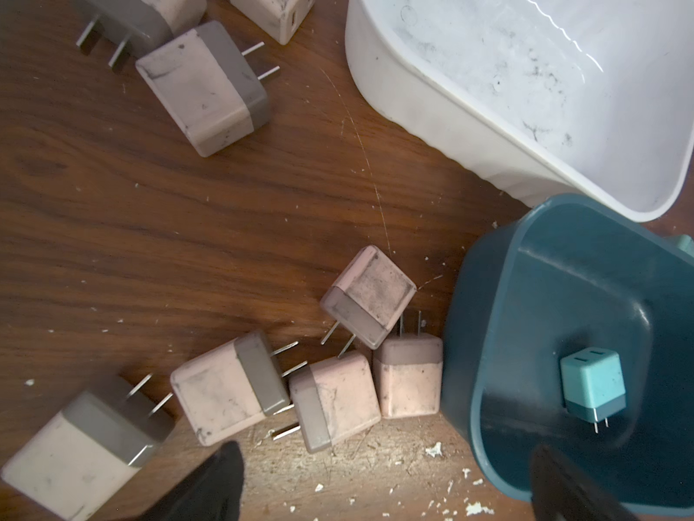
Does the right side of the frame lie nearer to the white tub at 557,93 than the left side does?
yes

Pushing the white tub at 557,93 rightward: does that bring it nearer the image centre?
no

